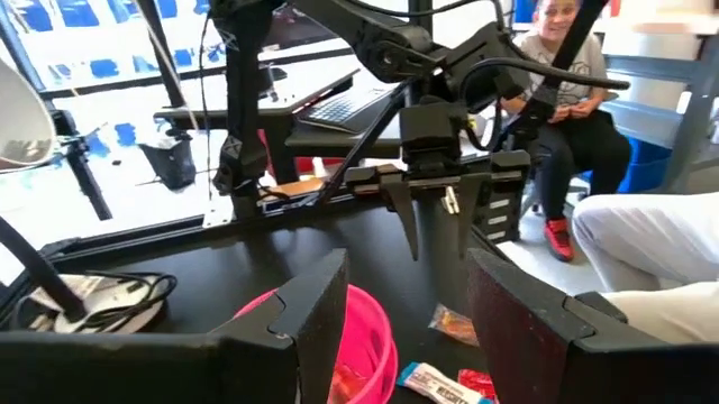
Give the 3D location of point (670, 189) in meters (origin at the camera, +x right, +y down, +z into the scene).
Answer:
(1.482, -0.081, 1.734)

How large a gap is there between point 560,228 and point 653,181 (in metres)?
0.74

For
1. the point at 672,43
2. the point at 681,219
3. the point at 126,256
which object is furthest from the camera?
the point at 672,43

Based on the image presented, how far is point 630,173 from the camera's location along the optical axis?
6.743ft

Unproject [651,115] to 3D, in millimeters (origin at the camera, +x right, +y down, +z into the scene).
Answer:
(1633, -515, 2038)

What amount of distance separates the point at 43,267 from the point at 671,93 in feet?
9.18

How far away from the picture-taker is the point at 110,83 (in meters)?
2.90

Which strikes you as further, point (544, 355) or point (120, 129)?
point (120, 129)

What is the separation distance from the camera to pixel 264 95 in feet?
3.44

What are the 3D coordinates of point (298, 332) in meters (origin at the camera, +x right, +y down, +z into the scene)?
(-0.011, 0.021, 0.060)

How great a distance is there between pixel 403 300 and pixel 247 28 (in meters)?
0.43

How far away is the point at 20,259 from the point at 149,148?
2844 millimetres

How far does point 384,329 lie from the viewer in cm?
30.8

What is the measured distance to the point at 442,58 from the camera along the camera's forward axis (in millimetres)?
385

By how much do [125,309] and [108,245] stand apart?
25.9 centimetres

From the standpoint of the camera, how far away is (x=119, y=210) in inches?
90.15

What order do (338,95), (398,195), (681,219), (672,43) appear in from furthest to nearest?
(672,43) → (338,95) → (681,219) → (398,195)

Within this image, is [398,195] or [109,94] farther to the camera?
[109,94]

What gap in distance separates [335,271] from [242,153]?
0.58m

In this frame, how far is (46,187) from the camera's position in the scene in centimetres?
223.8

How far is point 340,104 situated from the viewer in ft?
3.46

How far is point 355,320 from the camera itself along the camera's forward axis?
0.35 m

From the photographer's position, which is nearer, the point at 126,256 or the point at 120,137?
the point at 126,256
